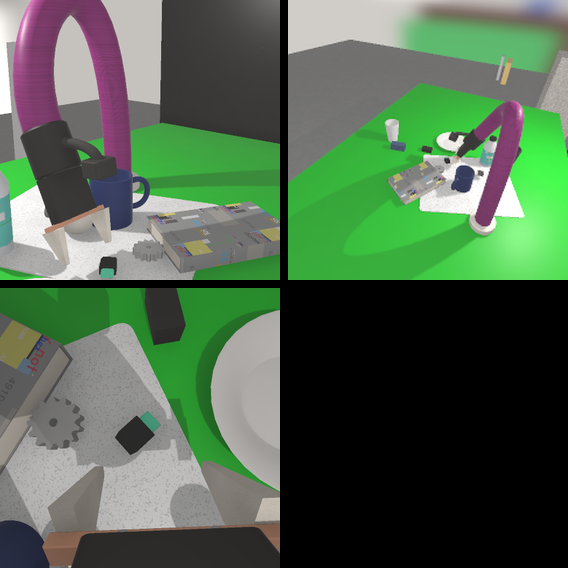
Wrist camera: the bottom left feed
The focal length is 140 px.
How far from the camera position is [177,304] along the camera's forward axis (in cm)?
13.0

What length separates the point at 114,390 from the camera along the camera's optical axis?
0.447 ft

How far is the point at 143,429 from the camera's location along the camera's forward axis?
0.12 metres

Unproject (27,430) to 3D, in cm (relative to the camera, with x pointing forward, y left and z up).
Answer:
(12.9, 10.4, -0.2)

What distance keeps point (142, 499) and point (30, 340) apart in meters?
0.16

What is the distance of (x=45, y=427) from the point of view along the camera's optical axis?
0.12m

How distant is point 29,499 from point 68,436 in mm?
66

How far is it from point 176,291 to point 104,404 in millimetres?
121

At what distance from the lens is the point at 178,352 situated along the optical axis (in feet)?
0.47

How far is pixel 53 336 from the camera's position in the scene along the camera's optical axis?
0.476 ft

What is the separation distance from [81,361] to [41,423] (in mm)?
70

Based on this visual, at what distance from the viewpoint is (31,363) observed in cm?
11.4

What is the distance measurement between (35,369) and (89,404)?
49mm

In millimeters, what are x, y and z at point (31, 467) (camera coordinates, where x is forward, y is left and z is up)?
(126, 97, -36)

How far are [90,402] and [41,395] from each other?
1.70 inches

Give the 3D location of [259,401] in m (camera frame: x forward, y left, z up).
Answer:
(0.135, -0.108, 0.024)

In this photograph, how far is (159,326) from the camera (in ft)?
0.42

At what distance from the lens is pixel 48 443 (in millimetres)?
118
